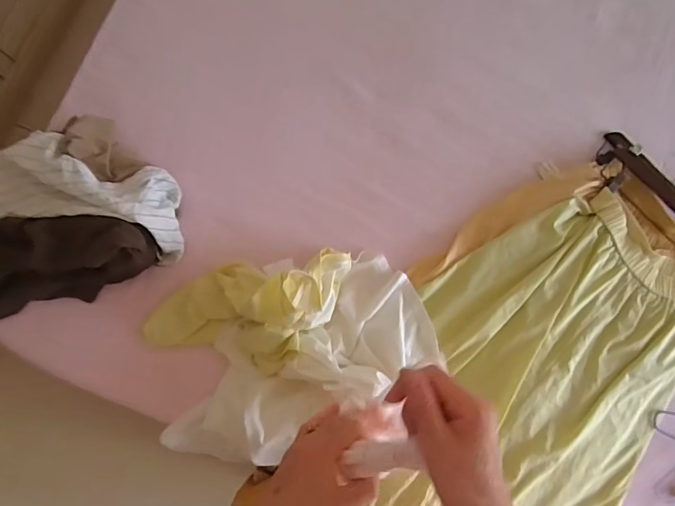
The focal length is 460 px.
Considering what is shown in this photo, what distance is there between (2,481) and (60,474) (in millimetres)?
142

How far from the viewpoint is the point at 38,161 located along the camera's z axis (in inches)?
26.89

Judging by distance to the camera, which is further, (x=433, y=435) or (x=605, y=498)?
(x=605, y=498)

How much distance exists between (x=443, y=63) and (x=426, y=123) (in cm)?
11.5

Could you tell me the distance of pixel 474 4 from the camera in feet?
2.721

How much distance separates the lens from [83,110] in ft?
2.552

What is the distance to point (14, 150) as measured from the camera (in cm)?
69.4

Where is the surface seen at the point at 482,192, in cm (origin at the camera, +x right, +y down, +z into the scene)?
(26.5, -11.1, 82.3)

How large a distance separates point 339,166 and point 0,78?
0.915 m

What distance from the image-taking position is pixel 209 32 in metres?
0.839

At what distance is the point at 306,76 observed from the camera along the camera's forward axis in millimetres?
857

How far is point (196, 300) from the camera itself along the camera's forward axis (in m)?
0.740

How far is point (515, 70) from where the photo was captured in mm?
822

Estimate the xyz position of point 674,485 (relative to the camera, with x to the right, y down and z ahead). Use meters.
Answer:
(0.582, 0.402, 0.764)

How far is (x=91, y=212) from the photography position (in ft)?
2.196

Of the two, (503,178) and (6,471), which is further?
(6,471)

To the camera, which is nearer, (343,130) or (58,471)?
(343,130)

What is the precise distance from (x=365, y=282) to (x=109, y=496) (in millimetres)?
1148

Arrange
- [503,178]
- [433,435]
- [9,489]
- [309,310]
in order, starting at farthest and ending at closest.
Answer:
[9,489] → [503,178] → [309,310] → [433,435]

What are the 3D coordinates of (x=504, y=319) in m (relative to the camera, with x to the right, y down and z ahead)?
(0.277, 0.111, 0.743)

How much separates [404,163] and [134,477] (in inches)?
48.61

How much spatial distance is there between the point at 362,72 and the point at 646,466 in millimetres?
855

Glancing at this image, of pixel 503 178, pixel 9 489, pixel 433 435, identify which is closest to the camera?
pixel 433 435
